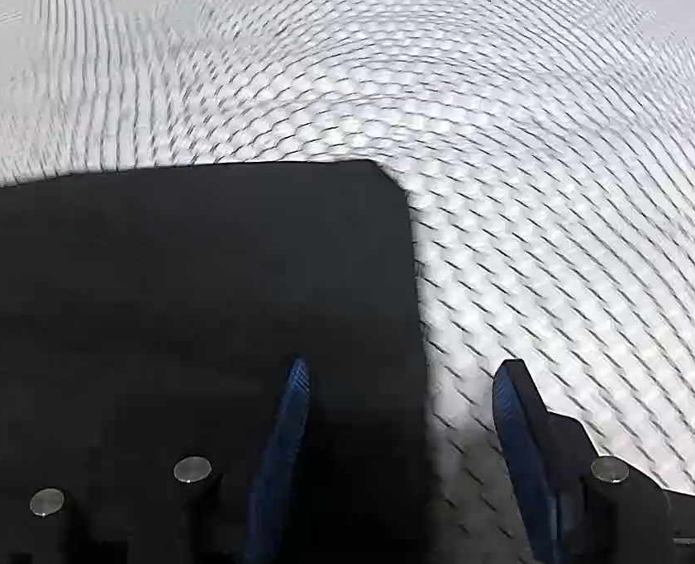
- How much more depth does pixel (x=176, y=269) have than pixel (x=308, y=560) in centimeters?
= 4
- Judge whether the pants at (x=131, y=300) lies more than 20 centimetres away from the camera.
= no
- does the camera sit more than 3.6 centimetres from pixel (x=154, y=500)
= yes
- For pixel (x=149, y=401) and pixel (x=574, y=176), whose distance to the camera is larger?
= pixel (x=574, y=176)
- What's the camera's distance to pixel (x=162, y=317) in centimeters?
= 13
